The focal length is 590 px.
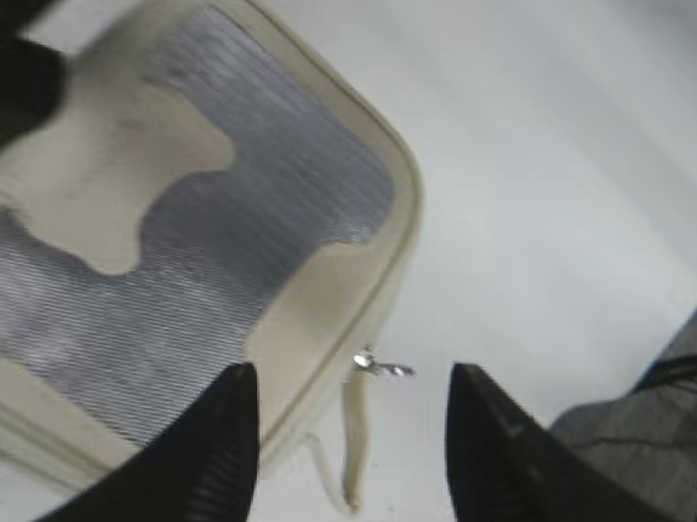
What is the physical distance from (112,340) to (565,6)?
452 mm

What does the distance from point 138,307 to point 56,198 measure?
0.046 meters

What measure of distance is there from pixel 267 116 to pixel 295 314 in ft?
0.253

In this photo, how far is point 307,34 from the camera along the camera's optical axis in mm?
413

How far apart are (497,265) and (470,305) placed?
0.036 metres

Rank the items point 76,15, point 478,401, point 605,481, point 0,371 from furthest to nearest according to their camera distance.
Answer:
point 76,15
point 0,371
point 478,401
point 605,481

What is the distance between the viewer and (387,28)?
17.02 inches

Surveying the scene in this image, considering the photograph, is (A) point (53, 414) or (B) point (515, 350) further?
(B) point (515, 350)

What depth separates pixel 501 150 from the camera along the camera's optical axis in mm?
430

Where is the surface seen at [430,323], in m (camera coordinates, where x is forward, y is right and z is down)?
(0.377, 0.052, 0.040)

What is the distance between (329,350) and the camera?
0.213m

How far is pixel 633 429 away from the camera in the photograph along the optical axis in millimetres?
1279

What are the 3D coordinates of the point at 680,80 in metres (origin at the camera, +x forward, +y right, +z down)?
(0.499, 0.275, -0.150)

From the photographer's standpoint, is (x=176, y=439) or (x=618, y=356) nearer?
(x=176, y=439)

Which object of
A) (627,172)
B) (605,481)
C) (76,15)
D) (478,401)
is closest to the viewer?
(605,481)

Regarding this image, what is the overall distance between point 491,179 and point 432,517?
8.78 inches

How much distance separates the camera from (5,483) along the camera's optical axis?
0.293m

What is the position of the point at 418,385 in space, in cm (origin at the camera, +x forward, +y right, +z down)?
(36.4, 4.2, 7.6)

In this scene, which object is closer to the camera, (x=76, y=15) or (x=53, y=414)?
(x=53, y=414)

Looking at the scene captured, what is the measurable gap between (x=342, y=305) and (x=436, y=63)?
0.279 meters

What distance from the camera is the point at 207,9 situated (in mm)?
229

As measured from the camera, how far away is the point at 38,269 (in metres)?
0.193

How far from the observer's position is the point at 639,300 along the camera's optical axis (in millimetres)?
426
